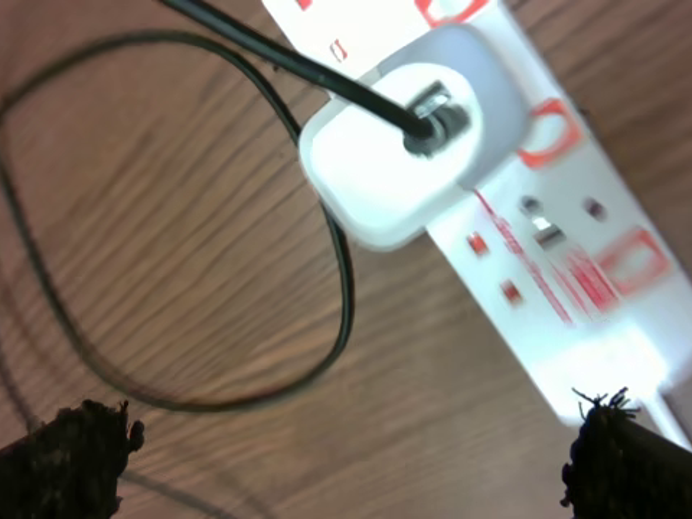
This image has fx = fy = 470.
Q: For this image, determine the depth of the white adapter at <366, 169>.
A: About 5.7 inches.
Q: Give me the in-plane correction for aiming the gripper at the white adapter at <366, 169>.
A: Just 0.1 inches right and 1.4 inches up.
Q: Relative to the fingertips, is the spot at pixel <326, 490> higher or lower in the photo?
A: The spot at pixel <326, 490> is lower in the photo.
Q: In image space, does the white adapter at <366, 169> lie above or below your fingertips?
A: In the 2D image, the white adapter at <366, 169> is above the fingertips.
